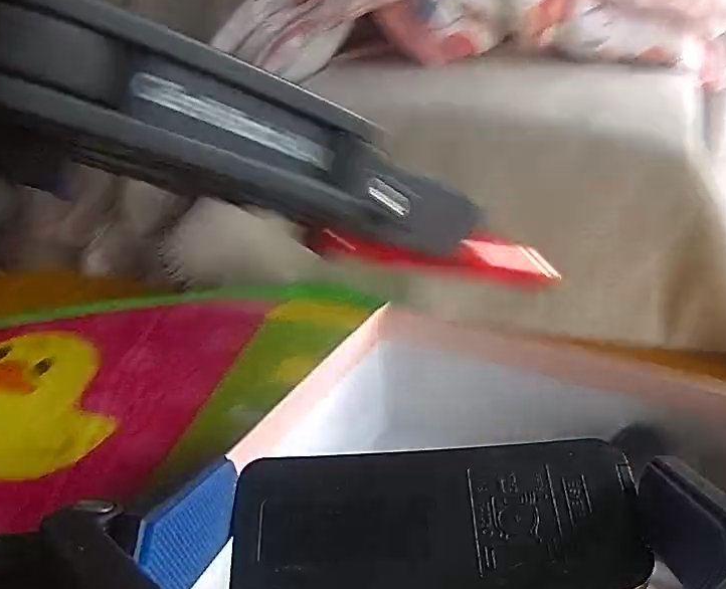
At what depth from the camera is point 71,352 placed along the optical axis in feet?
1.341

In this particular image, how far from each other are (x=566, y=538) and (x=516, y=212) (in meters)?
0.288

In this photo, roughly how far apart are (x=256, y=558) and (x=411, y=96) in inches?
12.59

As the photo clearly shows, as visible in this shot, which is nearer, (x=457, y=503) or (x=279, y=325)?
(x=457, y=503)

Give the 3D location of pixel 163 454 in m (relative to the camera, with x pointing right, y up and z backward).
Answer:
(-0.094, -0.074, -0.336)

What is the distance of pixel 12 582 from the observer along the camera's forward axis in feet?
0.273

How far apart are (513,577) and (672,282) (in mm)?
298

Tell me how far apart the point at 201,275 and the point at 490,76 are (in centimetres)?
20.9

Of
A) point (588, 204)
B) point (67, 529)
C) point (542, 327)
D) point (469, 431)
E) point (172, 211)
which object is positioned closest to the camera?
point (67, 529)

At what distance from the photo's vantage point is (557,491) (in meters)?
0.128

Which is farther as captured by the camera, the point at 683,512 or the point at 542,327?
the point at 542,327

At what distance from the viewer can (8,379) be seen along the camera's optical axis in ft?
1.261

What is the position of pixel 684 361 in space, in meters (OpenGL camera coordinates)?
(0.177, -0.037, -0.387)

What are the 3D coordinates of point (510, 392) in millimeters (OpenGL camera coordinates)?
(59, -40, -297)

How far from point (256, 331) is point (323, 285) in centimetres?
6.1

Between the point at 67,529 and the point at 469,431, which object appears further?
the point at 469,431

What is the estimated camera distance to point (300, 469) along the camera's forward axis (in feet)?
0.435

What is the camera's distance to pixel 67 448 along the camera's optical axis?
340mm

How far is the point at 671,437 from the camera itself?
26.2 centimetres

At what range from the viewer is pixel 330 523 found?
0.409 ft

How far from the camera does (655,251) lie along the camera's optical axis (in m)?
0.370

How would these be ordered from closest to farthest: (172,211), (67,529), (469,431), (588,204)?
(67,529)
(469,431)
(588,204)
(172,211)

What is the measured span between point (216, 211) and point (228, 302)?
0.177 ft
